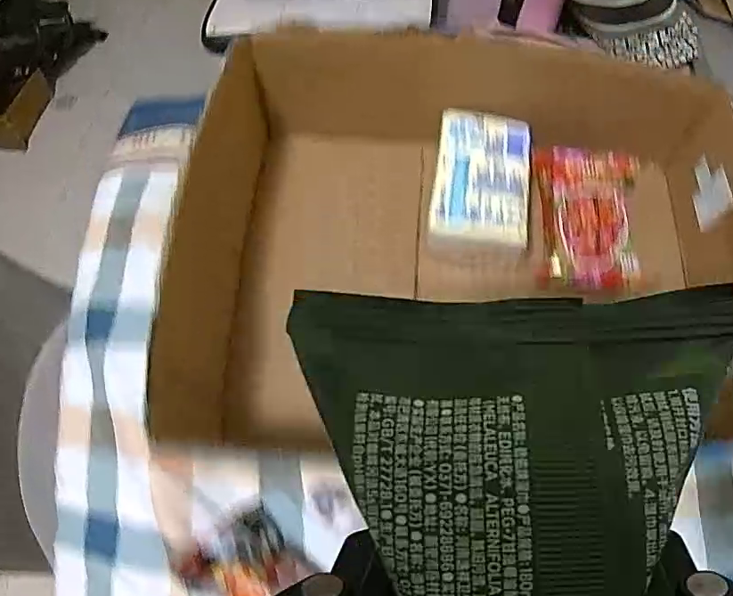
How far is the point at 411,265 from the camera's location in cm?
36.2

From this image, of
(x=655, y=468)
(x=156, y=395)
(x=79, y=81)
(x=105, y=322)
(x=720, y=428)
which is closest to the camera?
(x=655, y=468)

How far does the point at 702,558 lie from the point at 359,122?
387 millimetres

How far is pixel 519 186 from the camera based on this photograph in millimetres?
334

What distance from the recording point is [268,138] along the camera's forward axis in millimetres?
394

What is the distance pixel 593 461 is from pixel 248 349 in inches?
11.31

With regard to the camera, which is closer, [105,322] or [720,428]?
[720,428]

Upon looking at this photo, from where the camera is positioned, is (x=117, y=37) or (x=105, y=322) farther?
(x=117, y=37)

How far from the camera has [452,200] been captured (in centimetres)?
33.1

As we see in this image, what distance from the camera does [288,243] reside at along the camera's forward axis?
369mm

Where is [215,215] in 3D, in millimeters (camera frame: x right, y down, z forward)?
(-91, -49, 313)

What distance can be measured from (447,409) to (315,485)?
247 millimetres

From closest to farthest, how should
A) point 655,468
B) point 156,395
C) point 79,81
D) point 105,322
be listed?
point 655,468
point 156,395
point 105,322
point 79,81

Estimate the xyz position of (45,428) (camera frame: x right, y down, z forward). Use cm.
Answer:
(-44.5, 15.7, 63.3)

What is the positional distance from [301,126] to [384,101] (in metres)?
0.068

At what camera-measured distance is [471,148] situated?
0.344 metres

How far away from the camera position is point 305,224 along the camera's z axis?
37.4 cm

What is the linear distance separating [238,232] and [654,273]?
0.291 m

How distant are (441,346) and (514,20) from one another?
105.5 centimetres

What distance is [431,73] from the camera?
1.105 feet

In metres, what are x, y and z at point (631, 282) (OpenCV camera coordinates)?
(0.184, -0.012, 0.351)

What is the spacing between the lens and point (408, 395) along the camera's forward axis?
0.091m

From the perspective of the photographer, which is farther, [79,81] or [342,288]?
[79,81]
